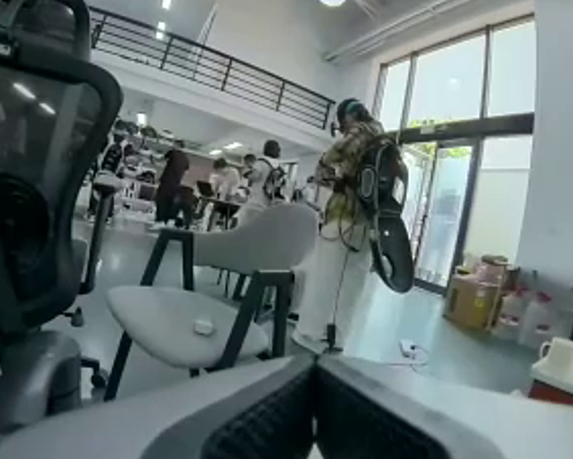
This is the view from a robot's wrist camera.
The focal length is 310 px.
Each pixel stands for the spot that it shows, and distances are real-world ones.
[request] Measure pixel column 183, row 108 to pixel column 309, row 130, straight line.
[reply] 2.41 metres
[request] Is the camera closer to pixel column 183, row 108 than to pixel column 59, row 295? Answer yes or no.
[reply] No.
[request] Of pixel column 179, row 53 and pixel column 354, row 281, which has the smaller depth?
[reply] I'd say pixel column 354, row 281.
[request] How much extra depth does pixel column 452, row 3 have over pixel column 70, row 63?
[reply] Around 3.07 metres deeper.
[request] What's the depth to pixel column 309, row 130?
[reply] 5.83 metres or so.
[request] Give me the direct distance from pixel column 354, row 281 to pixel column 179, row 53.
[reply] Approximately 5.21 metres.
